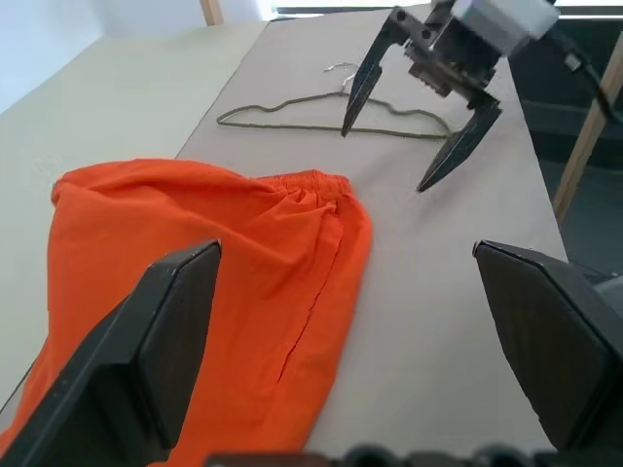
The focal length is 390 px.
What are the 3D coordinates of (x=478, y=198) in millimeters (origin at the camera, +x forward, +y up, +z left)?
(346, 29, -148)

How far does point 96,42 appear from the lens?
81.4cm

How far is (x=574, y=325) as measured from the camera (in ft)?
0.22

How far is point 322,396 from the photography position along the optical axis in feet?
0.78

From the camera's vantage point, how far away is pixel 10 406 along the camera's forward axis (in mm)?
277

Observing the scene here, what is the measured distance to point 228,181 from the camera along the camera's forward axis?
1.062ft

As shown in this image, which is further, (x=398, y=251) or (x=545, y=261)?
(x=398, y=251)

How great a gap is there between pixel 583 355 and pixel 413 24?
0.26 meters

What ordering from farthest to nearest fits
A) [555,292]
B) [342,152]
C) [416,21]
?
[342,152]
[416,21]
[555,292]

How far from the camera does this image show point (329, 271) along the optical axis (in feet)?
0.97

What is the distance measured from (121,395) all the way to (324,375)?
0.20m

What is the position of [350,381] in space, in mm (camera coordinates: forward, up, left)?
(256, -101, -25)

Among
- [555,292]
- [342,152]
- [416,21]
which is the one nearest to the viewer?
[555,292]

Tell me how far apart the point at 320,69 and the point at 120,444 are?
0.56 metres

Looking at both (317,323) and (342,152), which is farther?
(342,152)

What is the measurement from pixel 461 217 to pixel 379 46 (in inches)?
6.19

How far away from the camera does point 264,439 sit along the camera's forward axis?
0.23m

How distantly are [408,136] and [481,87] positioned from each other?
14.8 centimetres

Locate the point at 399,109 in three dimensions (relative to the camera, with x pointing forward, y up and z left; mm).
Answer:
(455, 143, -101)

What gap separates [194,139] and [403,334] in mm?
350

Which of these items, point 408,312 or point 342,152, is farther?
point 342,152

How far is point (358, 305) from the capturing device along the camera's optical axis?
0.972ft

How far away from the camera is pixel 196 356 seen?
8.3 centimetres
